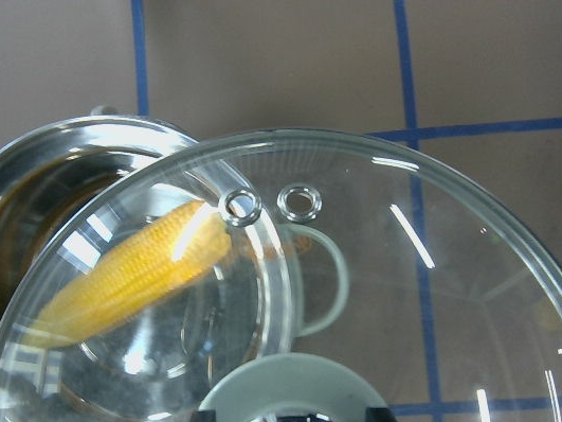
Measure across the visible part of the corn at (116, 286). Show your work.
Actual span ≈ 10.6 cm
Opposite edges: (25, 344), (223, 220)
Span in the image = sqrt((223 - 25)^2 + (344 - 220)^2) = 234 px
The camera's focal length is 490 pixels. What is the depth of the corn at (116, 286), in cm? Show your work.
Distance from the camera = focal length * actual span / span in the image = 490 * 10.6 / 234 = 22.2 cm
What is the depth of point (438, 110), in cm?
44.2
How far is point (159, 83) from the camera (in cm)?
45.8
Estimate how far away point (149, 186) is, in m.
0.225
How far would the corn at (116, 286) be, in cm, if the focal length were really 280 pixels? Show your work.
Distance from the camera = focal length * actual span / span in the image = 280 * 10.6 / 234 = 12.7 cm
